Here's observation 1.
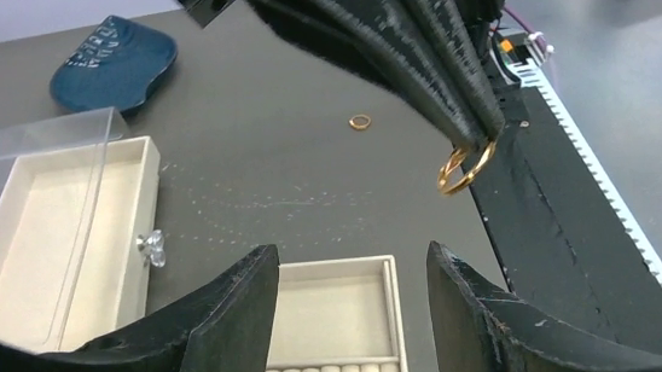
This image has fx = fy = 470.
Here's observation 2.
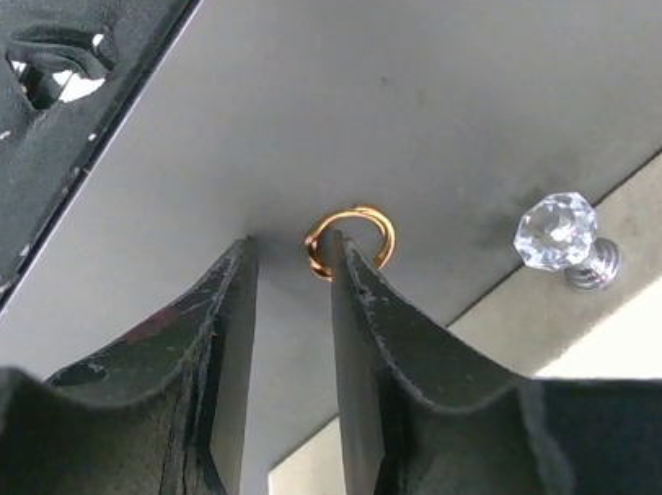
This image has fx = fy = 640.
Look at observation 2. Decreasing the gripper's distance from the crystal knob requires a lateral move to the right.
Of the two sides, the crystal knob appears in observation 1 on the left.
